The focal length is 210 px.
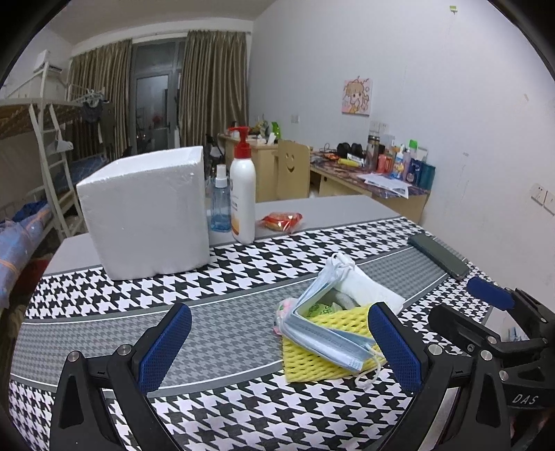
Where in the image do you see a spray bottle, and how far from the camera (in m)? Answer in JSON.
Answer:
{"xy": [220, 201], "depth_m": 0.382}

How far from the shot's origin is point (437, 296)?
279 millimetres

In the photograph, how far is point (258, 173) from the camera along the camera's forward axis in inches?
71.30

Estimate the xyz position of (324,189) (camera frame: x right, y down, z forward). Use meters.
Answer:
(0.231, -0.261, 1.048)

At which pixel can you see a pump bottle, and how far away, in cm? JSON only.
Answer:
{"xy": [243, 194], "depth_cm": 32.9}

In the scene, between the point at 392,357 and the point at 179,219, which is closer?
the point at 392,357

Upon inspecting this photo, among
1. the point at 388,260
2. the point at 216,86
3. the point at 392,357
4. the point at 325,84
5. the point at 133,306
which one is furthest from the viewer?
the point at 216,86

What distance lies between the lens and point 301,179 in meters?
1.154

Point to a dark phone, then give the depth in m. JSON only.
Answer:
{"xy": [439, 257], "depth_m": 0.358}

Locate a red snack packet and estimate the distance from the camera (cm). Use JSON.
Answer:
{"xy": [283, 220], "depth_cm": 41.8}

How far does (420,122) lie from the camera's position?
35.65 inches

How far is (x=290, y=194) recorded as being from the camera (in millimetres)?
1303

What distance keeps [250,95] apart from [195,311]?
3835 mm

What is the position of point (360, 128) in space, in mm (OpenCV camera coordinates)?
(604, -834, 1338)

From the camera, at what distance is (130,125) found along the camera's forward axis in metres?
2.549

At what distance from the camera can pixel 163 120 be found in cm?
285.1

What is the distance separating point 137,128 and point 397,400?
4.164 metres

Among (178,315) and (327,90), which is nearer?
(178,315)

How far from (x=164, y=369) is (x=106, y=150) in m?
3.821

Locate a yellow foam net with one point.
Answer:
(321, 361)

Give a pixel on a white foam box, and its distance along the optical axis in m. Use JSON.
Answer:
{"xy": [146, 212], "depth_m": 0.227}

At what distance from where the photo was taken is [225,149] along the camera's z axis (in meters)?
2.762

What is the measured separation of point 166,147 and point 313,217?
3.700m
